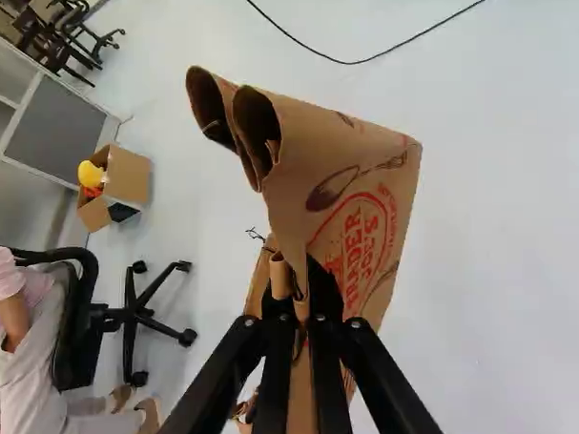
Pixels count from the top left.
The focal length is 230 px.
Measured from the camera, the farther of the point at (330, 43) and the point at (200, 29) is the point at (200, 29).
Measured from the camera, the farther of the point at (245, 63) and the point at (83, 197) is the point at (245, 63).
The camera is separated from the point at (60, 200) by 1.9 meters.
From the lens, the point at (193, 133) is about 1.8 meters away.
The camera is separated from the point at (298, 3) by 1.9 meters.
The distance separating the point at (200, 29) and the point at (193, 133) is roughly 1.5 meters.
